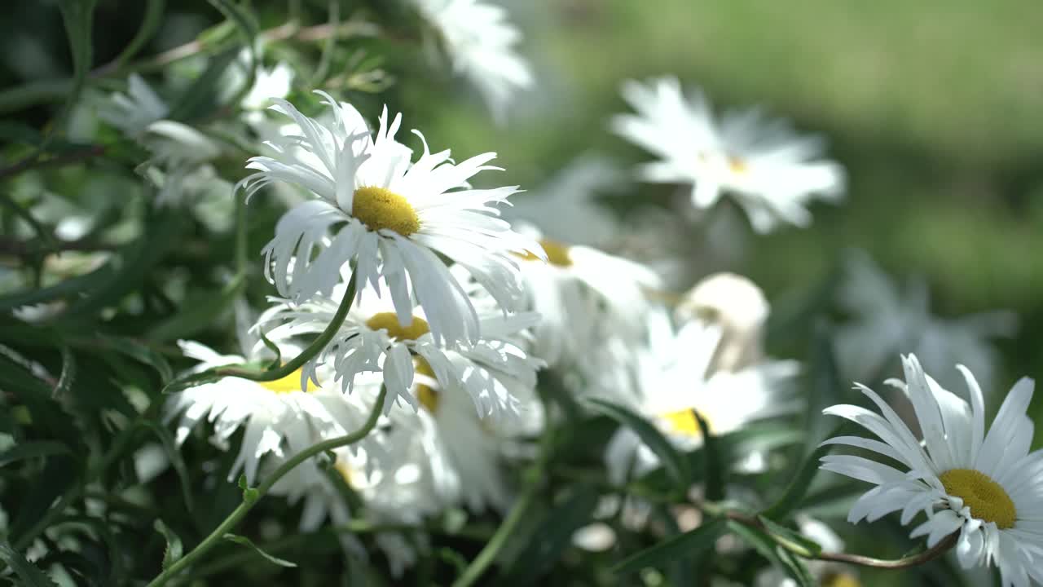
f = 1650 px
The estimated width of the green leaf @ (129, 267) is 1.2 cm.
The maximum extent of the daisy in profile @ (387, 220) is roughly 7.7 cm.
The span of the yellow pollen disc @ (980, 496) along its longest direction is 2.2 cm.
